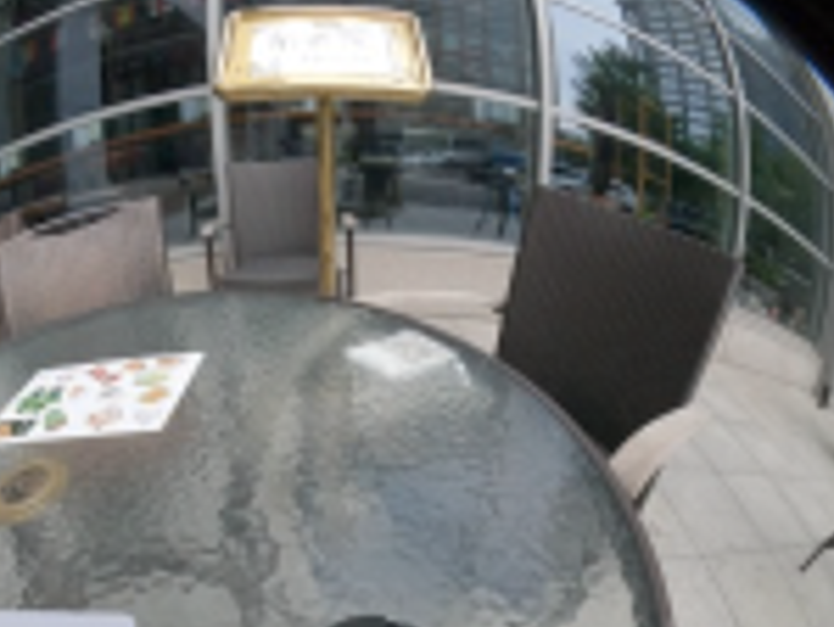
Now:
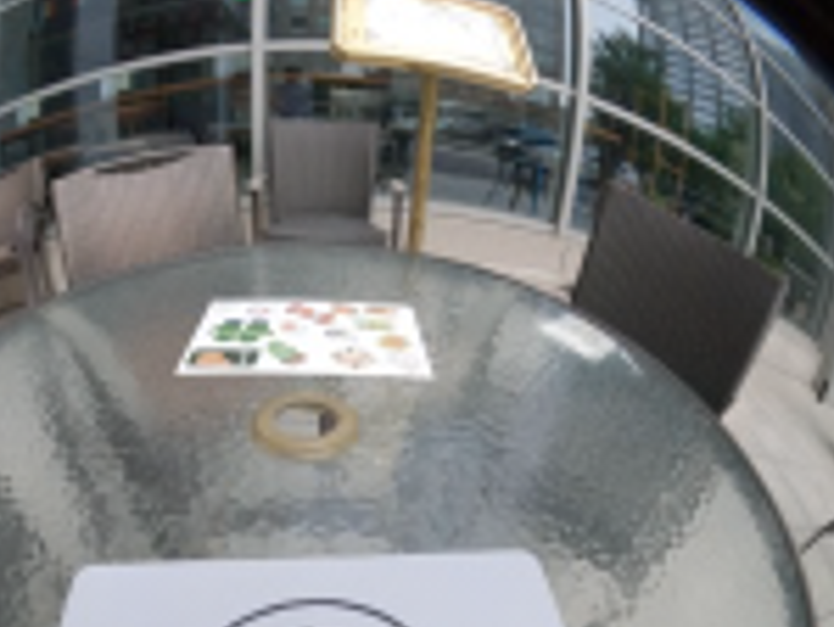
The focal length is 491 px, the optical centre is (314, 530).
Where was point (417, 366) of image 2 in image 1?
[157, 418]
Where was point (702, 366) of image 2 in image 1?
[649, 370]
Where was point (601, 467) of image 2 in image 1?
[306, 511]
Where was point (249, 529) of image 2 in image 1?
out of view
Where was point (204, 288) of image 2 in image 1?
[44, 356]
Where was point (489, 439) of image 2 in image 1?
[176, 491]
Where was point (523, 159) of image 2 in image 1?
[493, 181]
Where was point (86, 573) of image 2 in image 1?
out of view
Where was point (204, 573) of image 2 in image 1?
out of view
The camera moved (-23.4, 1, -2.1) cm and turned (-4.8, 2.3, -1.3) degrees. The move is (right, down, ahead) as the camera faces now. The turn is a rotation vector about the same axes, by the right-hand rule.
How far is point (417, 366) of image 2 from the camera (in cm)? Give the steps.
Same point in image 1: (157, 418)
Lens distortion: too large to triangulate
Estimated depth ≈ 39.8 cm
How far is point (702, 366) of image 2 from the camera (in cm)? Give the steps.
Same point in image 1: (649, 370)
Lens distortion: too large to triangulate
Estimated depth ≈ 78.4 cm
